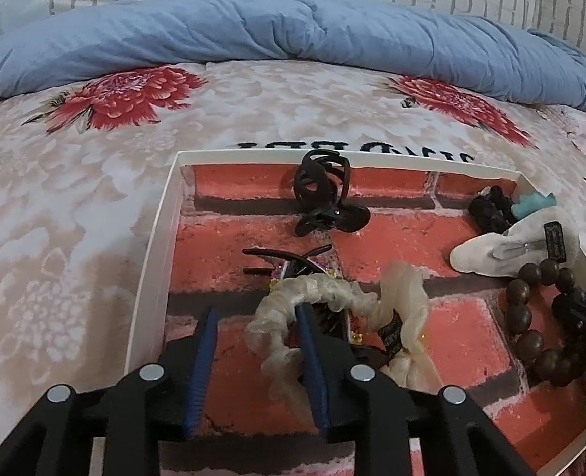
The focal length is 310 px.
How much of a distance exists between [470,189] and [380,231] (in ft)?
0.41

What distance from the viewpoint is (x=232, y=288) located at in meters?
0.17

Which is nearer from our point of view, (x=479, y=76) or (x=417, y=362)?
(x=417, y=362)

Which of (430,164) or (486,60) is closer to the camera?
(430,164)

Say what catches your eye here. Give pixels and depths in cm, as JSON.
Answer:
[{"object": "floral bedspread", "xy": [29, 220], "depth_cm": 18.4}, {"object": "folded blue quilt", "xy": [281, 33], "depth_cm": 48.7}, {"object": "shallow white tray", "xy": [155, 240], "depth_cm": 14.7}, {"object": "cream scrunchie", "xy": [286, 306], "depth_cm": 12.0}]

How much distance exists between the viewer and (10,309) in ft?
0.42

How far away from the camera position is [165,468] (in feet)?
0.31

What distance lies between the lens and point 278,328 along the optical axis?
4.48 inches

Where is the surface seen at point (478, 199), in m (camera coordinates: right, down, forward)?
(0.165, -0.034, 0.240)

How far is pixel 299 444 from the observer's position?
0.11 metres

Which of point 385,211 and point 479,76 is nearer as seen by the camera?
point 385,211

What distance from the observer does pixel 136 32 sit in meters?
0.43

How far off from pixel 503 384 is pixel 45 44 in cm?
83.0

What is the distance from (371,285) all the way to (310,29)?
518 mm

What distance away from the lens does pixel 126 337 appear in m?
0.14

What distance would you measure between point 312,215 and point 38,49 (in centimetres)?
67.6

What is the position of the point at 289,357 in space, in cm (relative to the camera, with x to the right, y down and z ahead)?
(-0.1, 4.3, 10.6)

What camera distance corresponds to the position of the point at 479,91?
578 millimetres
